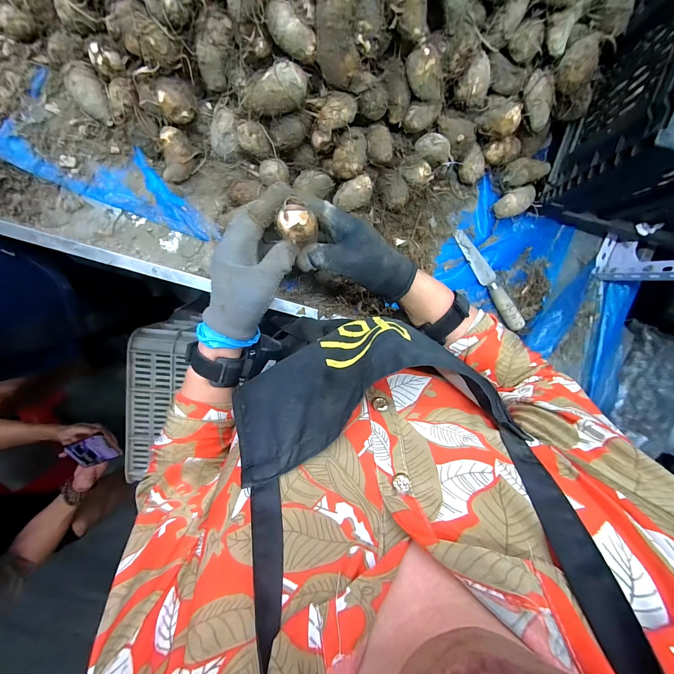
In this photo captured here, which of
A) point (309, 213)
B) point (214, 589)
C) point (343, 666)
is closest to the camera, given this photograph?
point (343, 666)

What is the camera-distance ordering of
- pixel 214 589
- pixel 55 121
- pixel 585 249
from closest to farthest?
pixel 214 589 < pixel 55 121 < pixel 585 249

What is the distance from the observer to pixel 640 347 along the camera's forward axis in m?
1.326

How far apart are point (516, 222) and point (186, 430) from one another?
587 millimetres

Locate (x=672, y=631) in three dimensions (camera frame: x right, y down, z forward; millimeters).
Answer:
(147, 129, 128)

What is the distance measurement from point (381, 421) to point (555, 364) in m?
0.500

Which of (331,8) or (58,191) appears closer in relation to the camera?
(331,8)

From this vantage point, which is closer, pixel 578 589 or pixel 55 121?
pixel 578 589

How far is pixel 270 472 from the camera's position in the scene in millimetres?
205

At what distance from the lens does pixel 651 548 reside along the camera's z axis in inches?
5.96

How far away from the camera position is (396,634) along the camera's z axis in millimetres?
142

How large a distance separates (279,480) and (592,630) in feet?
0.577

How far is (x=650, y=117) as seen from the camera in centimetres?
30.7

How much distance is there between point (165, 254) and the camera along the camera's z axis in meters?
0.449

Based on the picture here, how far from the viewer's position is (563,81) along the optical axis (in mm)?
395

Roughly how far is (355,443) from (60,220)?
0.541 metres

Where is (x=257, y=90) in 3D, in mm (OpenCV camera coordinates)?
(-90, -280, 331)

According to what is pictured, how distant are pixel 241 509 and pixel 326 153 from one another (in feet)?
1.386

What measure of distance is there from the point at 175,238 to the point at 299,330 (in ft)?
0.826

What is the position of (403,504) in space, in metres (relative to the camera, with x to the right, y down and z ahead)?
(0.042, 0.105, 0.182)

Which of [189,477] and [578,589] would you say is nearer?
[578,589]

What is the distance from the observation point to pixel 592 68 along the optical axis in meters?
0.377

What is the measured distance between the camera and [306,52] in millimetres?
318
